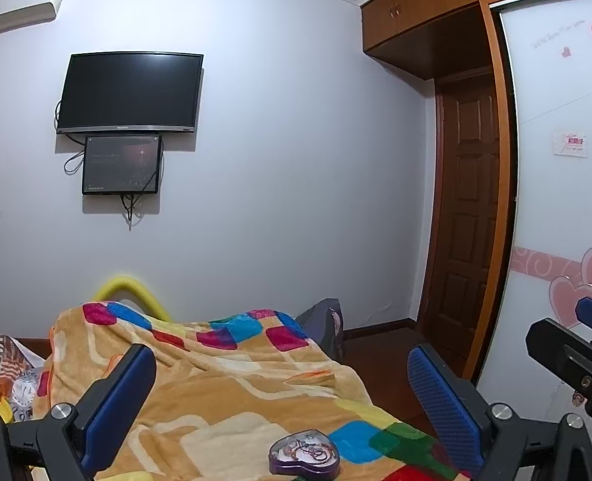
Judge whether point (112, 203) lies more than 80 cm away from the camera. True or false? True.
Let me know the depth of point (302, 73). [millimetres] 1641 mm.
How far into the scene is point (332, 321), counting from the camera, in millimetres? 1645 mm.
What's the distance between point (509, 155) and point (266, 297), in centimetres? 146.8 cm.
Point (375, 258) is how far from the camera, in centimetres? 206.8 cm.
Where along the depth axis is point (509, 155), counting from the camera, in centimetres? 96.9 cm.
